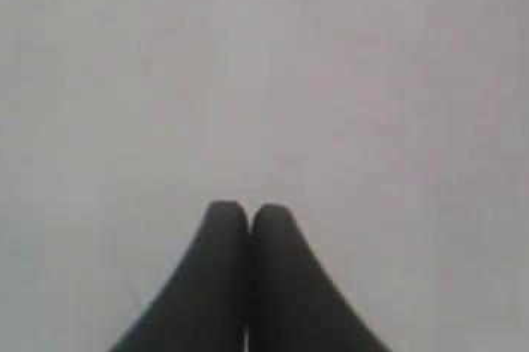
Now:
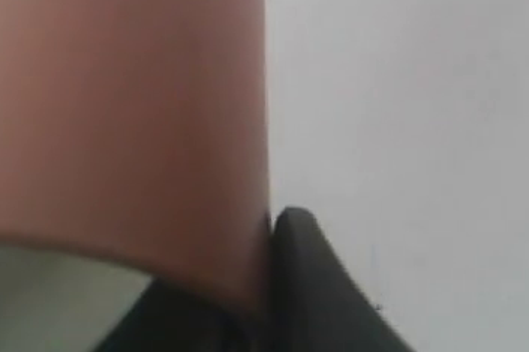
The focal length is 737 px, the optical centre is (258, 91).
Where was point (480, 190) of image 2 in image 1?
[206, 150]
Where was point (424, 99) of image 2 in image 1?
[116, 74]
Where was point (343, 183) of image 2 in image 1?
[52, 190]
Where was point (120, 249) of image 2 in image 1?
out of view
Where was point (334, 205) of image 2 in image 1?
[49, 219]
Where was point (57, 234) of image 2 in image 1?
out of view
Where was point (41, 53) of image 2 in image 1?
out of view
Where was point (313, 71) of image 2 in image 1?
out of view
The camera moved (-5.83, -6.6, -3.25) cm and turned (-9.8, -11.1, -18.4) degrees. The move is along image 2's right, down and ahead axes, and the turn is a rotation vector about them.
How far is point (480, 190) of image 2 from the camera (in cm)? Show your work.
Match in image 1: (206, 150)
Lens distortion: small
Without the rotation = (206, 150) rotated by (9.8, 11.1, 18.4) degrees = (351, 29)
Disparity in y = 29 − 190 = -161 px
Pixels from centre = 29 − 91 = -62 px
Depth = (focal length × move down − pixels from centre × move ahead) ÷ disparity = (737 × (-6.6) − (-62) × (-3.25)) ÷ (-161) = (-4864.2 − 201.5) ÷ (-161) = -5065.7 ÷ (-161) = 31.5 cm
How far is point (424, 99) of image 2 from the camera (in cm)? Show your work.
Match in image 1: (116, 74)
Lens distortion: small
Without the rotation = (116, 74) rotated by (9.8, 11.1, 18.4) degrees = (290, -72)
Disparity in y = -72 − 99 = -171 px
Pixels from centre = -72 − 91 = -163 px
Depth = (focal length × move down − pixels from centre × move ahead) ÷ disparity = (737 × (-6.6) − (-163) × (-3.25)) ÷ (-171) = (-4864.2 − 529.75) ÷ (-171) = -5393.95 ÷ (-171) = 31.5 cm
